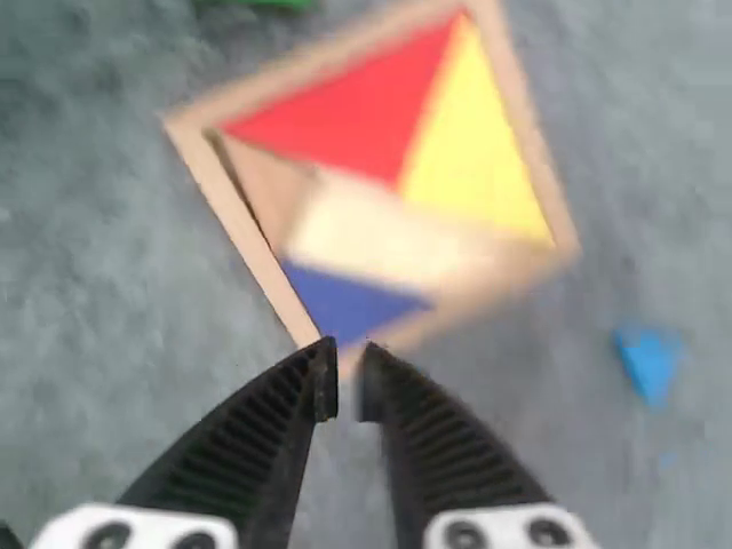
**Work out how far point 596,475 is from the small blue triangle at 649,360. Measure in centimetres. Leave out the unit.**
6.7

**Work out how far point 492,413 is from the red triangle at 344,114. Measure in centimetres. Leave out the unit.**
14.8

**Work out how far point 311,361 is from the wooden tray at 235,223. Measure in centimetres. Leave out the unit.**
9.6

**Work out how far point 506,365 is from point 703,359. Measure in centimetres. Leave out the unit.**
10.6

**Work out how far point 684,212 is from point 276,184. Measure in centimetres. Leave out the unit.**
18.0

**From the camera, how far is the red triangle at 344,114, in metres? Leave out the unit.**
0.192

